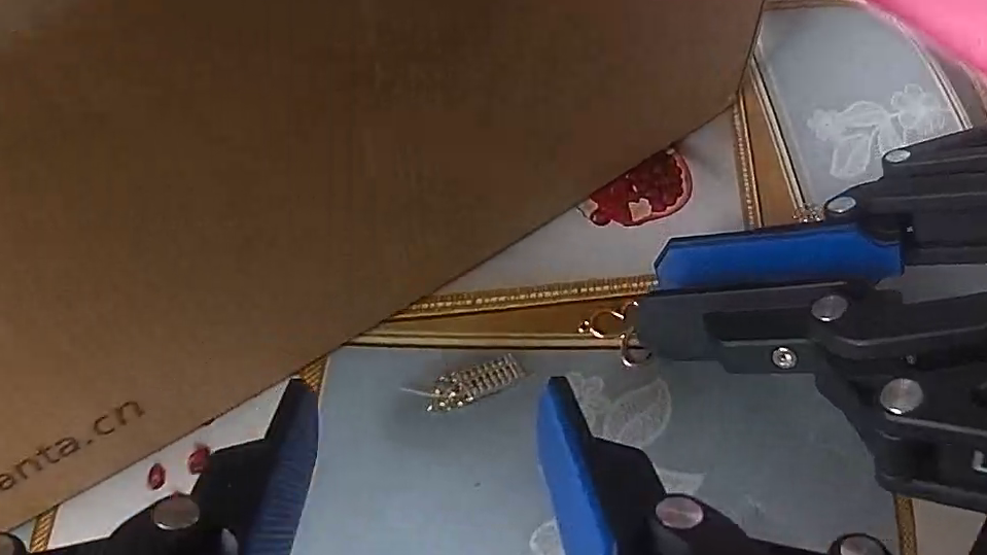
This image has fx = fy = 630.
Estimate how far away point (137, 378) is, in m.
0.115
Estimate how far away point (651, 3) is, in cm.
13.2
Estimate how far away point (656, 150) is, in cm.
18.3
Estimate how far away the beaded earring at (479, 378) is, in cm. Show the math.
True size ≈ 2.3 cm
Endpoints: (427, 401), (519, 362)
Apparent size = √((519 - 427)² + (401 - 362)²) = 100 px
Distance from the camera = focal length × true size / apparent size = 630 × 2.3 / 100 = 14.5 cm
